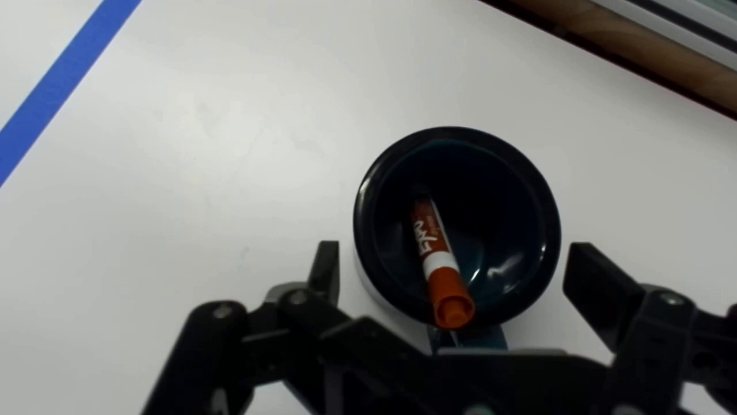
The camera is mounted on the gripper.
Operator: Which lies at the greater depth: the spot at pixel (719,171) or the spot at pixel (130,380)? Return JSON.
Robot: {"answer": "spot at pixel (719,171)"}
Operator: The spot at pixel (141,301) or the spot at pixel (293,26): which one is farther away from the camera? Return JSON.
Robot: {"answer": "spot at pixel (293,26)"}
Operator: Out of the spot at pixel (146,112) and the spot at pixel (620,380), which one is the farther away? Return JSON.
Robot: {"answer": "spot at pixel (146,112)"}
